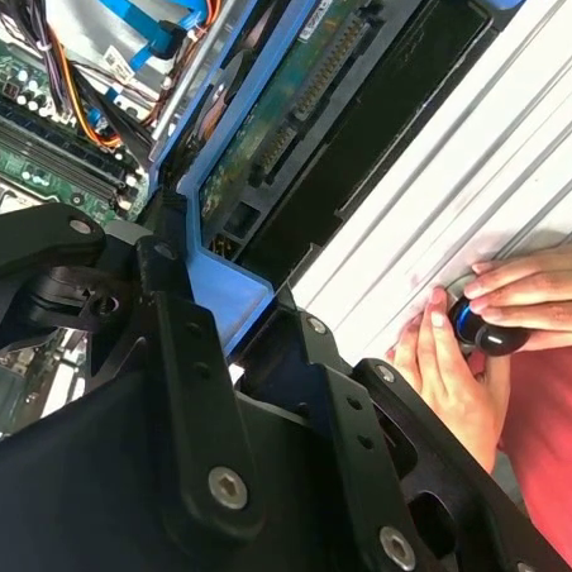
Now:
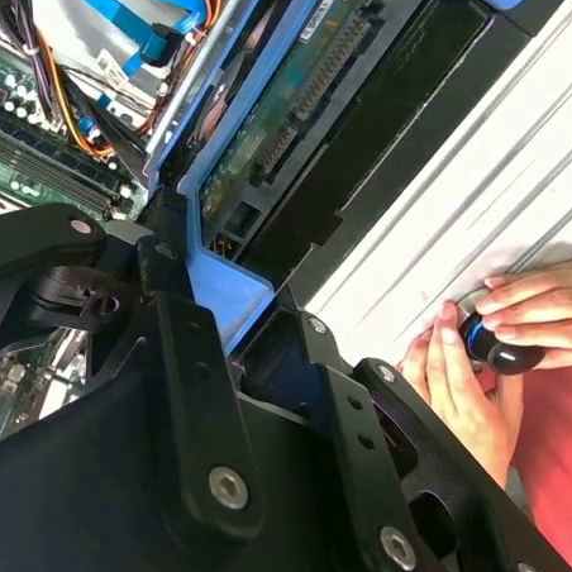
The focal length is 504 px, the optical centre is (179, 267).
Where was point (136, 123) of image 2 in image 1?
[140, 116]
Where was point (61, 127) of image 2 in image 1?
[70, 119]
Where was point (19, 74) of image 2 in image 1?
[31, 69]
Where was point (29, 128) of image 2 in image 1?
[40, 121]
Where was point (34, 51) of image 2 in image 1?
[47, 47]
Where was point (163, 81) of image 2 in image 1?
[167, 75]
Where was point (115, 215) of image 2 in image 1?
[121, 204]
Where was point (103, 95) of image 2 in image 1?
[110, 89]
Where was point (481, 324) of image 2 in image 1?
[469, 308]
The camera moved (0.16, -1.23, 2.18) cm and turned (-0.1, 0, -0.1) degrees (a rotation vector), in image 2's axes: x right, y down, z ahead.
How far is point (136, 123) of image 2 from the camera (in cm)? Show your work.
Same point in image 1: (140, 116)
Lens distortion: small
Corrected for the turn = (140, 116) rotated by (0.1, 0, 0.1) degrees = (140, 115)
Parallax in y = 115 - 123 = -8 px, too small to triangulate
Depth ≈ 32.2 cm
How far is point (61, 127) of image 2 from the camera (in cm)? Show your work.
Same point in image 1: (70, 119)
Lens distortion: small
Corrected for the turn = (70, 119) rotated by (0.1, 0, 0.1) degrees = (70, 118)
Parallax in x = 70 - 61 = 9 px, too small to triangulate
Depth ≈ 34.7 cm
